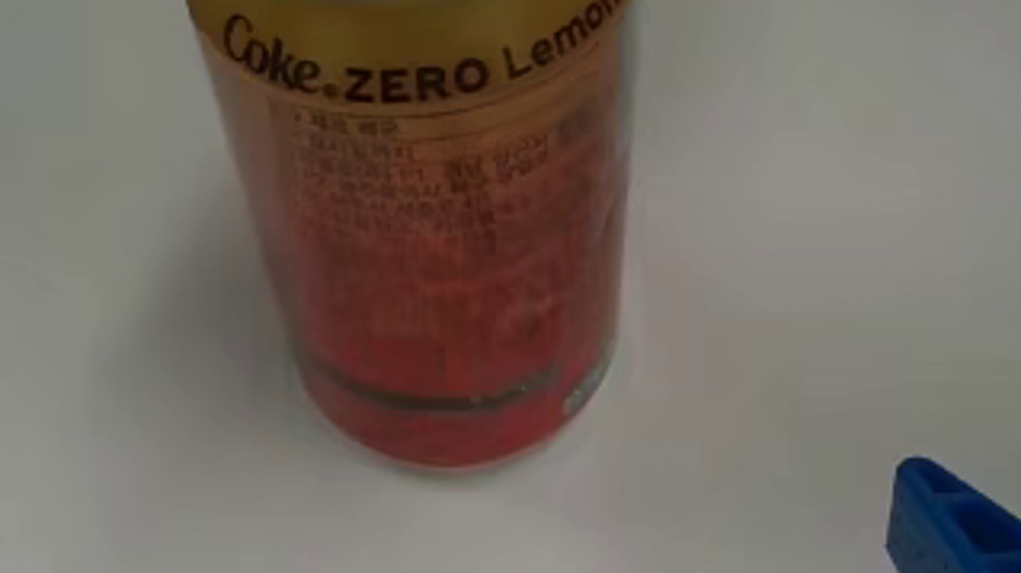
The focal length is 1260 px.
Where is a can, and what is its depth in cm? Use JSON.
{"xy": [414, 24], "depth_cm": 15.8}
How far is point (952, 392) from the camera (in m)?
0.25
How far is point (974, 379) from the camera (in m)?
0.26
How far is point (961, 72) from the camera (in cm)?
30.9
